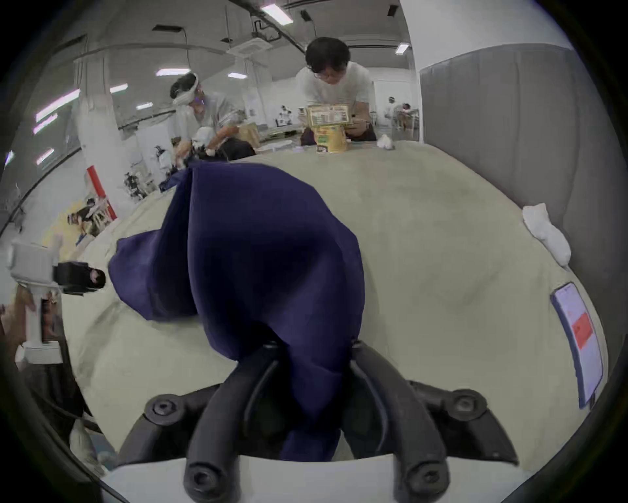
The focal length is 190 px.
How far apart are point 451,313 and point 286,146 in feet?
4.756

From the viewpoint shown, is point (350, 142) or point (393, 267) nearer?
point (393, 267)

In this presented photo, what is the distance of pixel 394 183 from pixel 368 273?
0.246m

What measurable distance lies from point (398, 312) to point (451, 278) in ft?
0.237

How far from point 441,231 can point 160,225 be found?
2.058ft

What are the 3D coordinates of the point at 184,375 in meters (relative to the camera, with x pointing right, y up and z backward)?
(-0.117, -0.111, -0.116)

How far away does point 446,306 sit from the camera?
0.133m

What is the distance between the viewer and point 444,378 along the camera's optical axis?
9.1 cm

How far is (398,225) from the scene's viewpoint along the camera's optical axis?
0.748 ft

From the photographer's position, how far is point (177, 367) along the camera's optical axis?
122mm

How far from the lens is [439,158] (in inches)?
18.36

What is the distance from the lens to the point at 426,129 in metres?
0.633

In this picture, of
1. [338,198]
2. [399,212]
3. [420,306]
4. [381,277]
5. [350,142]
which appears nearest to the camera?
[420,306]

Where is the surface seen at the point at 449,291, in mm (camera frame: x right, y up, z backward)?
(127, -37, -143)

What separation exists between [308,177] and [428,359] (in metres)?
0.418

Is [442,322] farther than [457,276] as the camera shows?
No

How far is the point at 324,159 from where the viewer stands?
0.546 meters

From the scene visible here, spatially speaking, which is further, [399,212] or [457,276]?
[399,212]

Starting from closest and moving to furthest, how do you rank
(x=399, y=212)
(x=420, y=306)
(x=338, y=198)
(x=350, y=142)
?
(x=420, y=306) → (x=399, y=212) → (x=338, y=198) → (x=350, y=142)

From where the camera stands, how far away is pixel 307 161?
55.1cm

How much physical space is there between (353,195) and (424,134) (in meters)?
0.742

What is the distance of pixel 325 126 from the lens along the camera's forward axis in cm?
58.3

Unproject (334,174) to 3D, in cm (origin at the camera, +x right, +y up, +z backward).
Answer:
(4.7, 18.0, -41.0)
